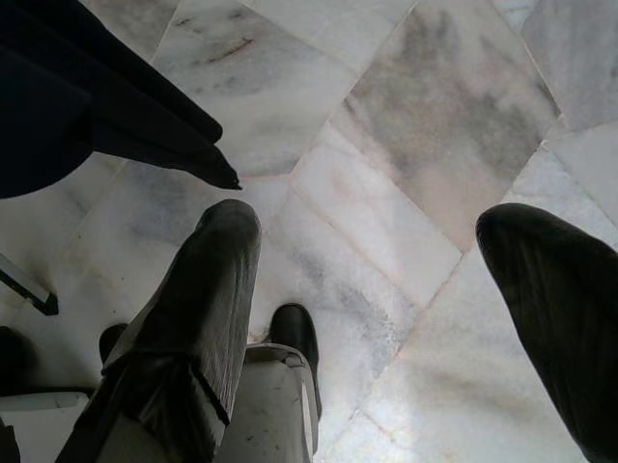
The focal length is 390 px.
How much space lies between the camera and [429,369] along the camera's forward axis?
60.9cm

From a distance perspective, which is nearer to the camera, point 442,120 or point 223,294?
point 223,294

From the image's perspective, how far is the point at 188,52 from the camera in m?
0.676

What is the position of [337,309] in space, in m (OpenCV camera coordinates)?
(0.046, 0.133, 0.618)

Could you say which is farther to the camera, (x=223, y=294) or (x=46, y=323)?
(x=46, y=323)

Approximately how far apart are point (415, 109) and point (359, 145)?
11.3 cm

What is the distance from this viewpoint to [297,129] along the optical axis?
2.140 ft

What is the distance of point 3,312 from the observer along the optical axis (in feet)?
2.075

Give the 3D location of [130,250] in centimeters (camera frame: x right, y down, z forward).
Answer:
(-29.4, 4.0, 63.8)

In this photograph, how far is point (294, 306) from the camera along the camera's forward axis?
2.019ft

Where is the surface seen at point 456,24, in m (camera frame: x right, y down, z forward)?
(0.254, -0.347, 0.664)

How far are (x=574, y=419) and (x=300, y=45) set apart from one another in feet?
2.281

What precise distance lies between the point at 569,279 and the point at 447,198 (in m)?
0.598

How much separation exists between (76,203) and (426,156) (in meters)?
0.590

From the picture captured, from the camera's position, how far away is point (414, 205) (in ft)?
2.078

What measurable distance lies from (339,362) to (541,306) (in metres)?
0.570

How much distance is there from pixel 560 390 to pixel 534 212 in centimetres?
3.6

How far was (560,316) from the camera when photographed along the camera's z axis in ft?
0.232

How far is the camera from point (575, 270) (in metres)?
0.067

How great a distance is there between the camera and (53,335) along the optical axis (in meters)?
0.626
